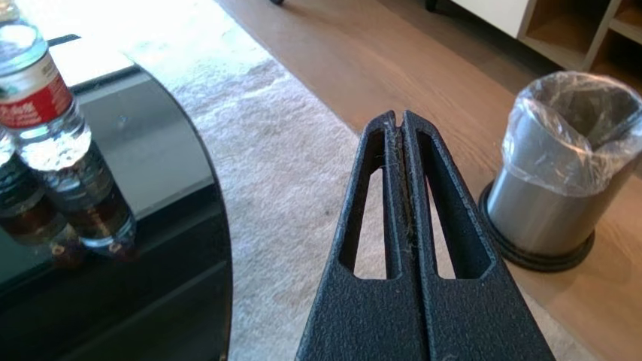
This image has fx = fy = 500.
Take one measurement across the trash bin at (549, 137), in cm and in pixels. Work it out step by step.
Physical size ≈ 23.6 cm
Opposite edges: (516, 98), (608, 206)
Size in pixels = √((608 − 516)² + (206 − 98)²) = 142 px
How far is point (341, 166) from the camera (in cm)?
107.6
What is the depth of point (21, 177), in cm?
47.1
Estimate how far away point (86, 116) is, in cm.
51.8
